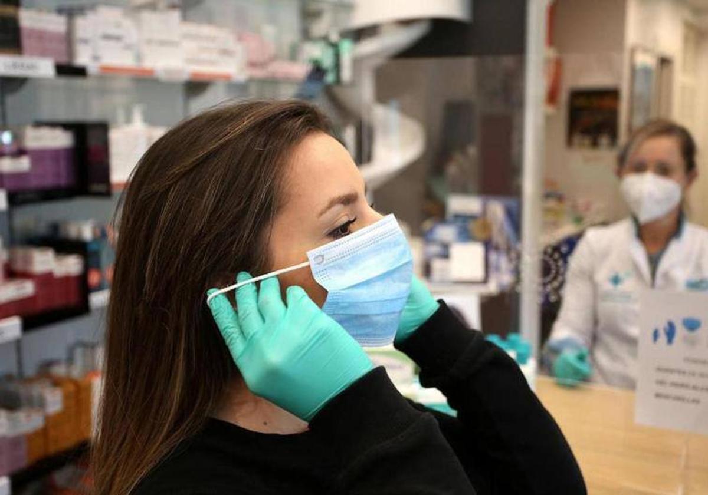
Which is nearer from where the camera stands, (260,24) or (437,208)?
(437,208)

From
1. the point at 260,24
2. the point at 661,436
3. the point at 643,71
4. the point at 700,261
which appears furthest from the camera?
the point at 260,24

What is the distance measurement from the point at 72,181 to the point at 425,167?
1.22 meters

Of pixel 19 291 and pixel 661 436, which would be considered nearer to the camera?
pixel 661 436

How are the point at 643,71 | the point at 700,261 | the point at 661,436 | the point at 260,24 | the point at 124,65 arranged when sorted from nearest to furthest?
the point at 661,436
the point at 700,261
the point at 643,71
the point at 124,65
the point at 260,24

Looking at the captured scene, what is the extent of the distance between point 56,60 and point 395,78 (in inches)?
44.3

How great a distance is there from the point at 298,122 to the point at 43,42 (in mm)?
1652

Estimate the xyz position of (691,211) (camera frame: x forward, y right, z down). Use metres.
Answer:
(1.79, 0.85, -0.09)

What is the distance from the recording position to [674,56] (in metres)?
2.09

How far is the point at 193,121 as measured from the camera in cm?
102

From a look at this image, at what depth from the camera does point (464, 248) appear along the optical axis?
7.11ft

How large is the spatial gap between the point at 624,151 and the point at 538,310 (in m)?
0.52

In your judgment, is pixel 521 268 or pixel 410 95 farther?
pixel 410 95

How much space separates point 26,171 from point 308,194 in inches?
64.7

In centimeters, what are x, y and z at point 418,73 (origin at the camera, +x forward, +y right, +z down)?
(231, 21, -56)

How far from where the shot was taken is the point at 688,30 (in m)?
2.14

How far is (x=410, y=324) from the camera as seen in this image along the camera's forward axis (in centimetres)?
124

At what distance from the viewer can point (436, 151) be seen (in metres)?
2.39

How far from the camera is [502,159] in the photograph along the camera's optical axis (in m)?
2.32

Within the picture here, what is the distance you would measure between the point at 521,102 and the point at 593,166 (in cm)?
38

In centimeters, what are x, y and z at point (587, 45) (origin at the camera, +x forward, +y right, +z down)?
(278, 91, -79)

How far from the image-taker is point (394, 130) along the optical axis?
2383 mm

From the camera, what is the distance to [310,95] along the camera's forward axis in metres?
3.06
